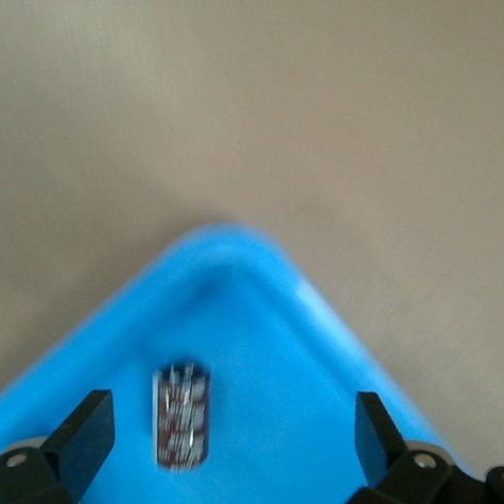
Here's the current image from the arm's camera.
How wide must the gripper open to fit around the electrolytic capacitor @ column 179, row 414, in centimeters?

Looks like 2.7cm.

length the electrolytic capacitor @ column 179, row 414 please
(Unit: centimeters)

About 5.3cm, I think.

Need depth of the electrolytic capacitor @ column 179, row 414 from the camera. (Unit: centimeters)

It's 19.7cm away.

